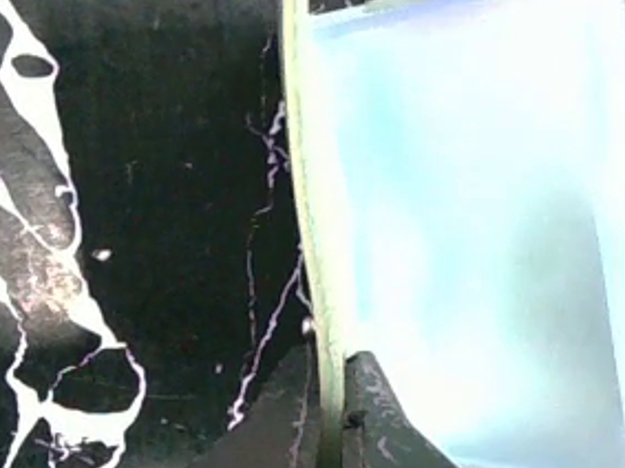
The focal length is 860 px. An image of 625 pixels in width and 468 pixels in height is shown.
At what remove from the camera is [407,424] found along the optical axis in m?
0.106

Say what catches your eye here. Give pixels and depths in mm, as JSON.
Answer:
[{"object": "pale inner pocket", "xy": [482, 228], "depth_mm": 154}]

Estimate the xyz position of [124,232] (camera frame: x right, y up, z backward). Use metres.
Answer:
(-0.037, 0.000, -0.171)

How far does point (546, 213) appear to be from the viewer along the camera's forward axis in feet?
0.491

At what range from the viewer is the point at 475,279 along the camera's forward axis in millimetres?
156

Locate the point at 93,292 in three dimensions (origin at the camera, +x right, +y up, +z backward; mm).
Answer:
(-42, -11, -168)

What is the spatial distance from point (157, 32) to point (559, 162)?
8.3 cm

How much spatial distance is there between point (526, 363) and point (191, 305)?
0.224 feet

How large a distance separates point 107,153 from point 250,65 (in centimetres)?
3.6

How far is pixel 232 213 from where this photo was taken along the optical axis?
181 millimetres

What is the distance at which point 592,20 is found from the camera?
14.7cm

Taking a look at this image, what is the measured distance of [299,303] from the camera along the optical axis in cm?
18.9

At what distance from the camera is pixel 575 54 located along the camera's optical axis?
0.481 ft

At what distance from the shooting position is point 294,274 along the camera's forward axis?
18.8 cm

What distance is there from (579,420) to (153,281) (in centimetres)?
8.6

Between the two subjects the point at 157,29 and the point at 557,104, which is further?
the point at 157,29
